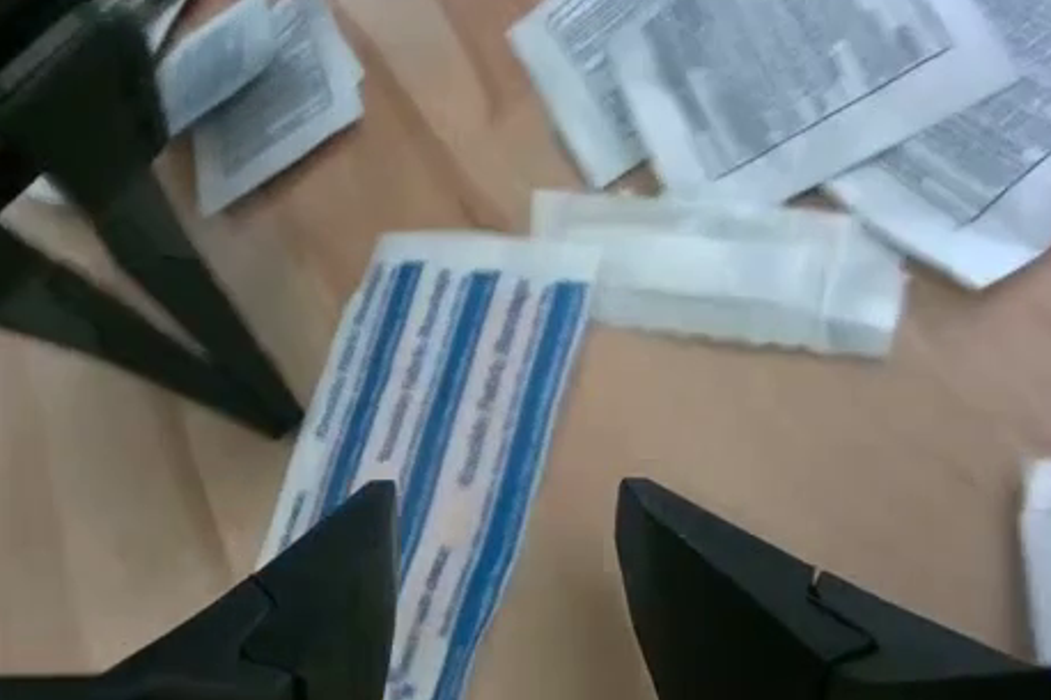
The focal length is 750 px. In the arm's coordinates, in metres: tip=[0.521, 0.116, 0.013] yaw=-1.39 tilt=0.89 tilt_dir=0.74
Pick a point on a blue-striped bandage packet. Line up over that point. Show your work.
Blue-striped bandage packet: at (434, 409)
Spot straight below the gripper: (568, 539)
Error right in the picture ≈ -0.025 m
Error up in the picture ≈ 0.026 m
Picture right, in the arm's axes = (cos(yaw), sin(yaw)) = (cos(-1.39), sin(-1.39)) = (0.180, -0.984)
Picture up, in the arm's axes = (-sin(yaw), cos(yaw)) = (0.984, 0.180)
Move = error right · picture right + error up · picture up = -0.025 · (0.180, -0.984) + 0.026 · (0.984, 0.180) = (0.021, 0.029) m
New position = tip + move = (0.521, 0.116) + (0.021, 0.029) = (0.542, 0.145) m
Distance to move = √(0.021² + 0.029²) = 0.036 m
Lined up to begin with (within 0.02 m)? 0.036 ≥ 0.02, so no
